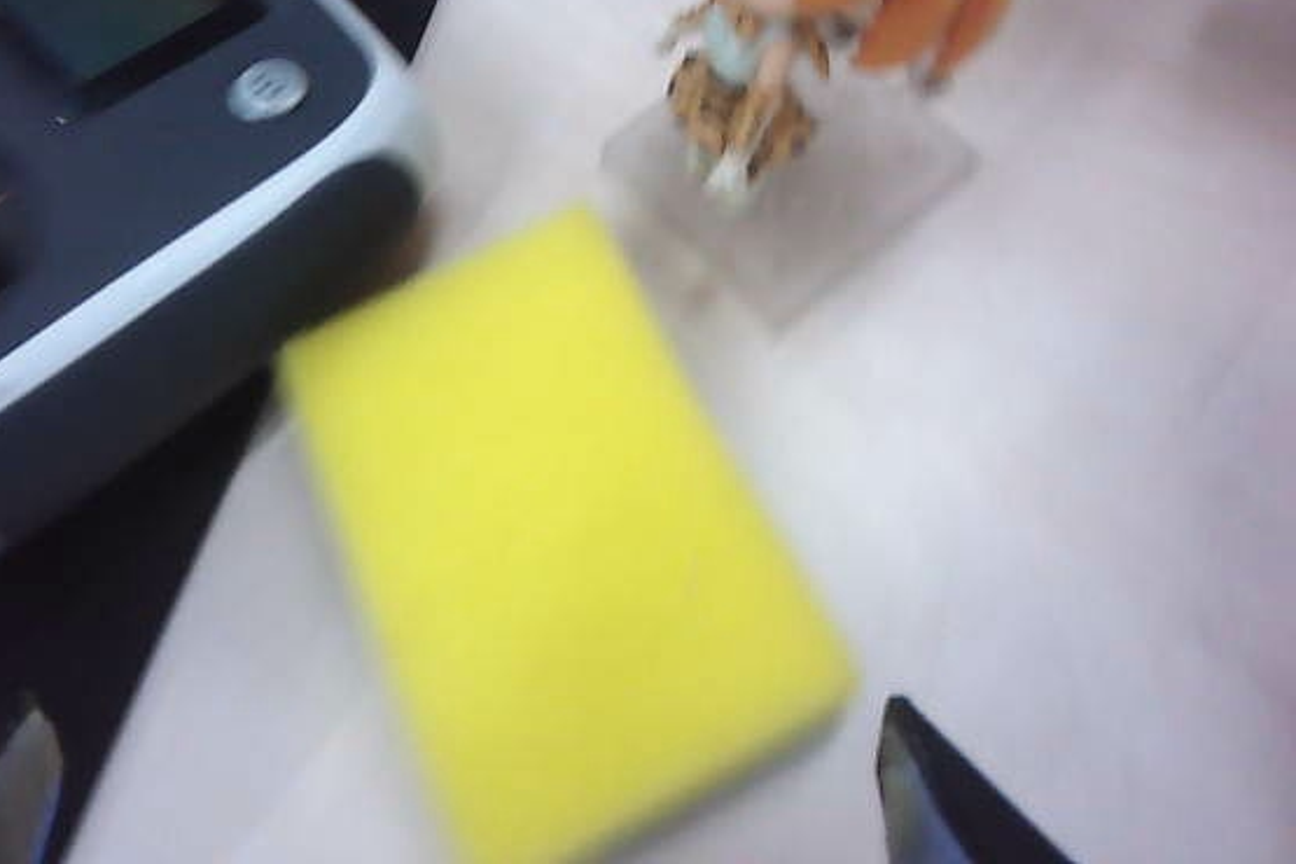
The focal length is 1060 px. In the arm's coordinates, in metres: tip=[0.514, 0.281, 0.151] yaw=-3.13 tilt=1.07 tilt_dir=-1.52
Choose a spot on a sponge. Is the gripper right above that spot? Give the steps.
Sponge: at (603, 631)
Going straight down, the gripper lands at: (546, 798)
Error right in the image ≈ 0.009 m
Error up in the image ≈ 0.025 m
Image right, in the arm's axes = (cos(yaw), sin(yaw)) = (cos(-3.13), sin(-3.13)) = (-1.000, -0.012)
Image up, in the arm's axes = (-sin(yaw), cos(yaw)) = (0.012, -1.000)
Move = error right · image right + error up · image up = 0.009 · (-1.000, -0.012) + 0.025 · (0.012, -1.000) = (-0.009, -0.025) m
New position = tip + move = (0.514, 0.281) + (-0.009, -0.025) = (0.505, 0.256) m
Distance to move = √((-0.009)² + (-0.025)²) = 0.027 m
Lined up (within 0.02 m)? 0.027 ≥ 0.02, so no
